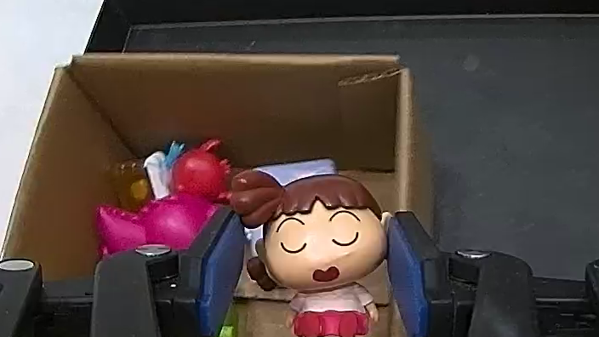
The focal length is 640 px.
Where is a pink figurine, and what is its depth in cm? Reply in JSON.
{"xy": [201, 175], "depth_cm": 30.1}
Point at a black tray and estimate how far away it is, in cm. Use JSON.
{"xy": [597, 117], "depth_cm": 32.6}
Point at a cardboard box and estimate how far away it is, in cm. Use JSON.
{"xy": [111, 110], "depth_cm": 29.8}
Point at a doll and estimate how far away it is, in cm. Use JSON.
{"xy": [323, 240], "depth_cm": 12.7}
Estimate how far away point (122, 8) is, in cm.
39.7
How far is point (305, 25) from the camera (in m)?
0.39
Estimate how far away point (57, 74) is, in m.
0.27
